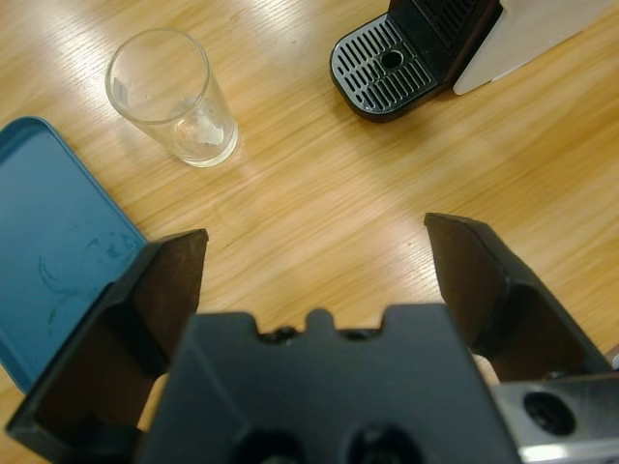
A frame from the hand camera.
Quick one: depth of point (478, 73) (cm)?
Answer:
23.8
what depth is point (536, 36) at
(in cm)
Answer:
22.4
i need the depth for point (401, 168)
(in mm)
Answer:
264
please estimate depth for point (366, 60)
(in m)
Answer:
0.249
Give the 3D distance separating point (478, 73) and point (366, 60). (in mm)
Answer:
94
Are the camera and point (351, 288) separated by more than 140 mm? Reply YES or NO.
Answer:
YES
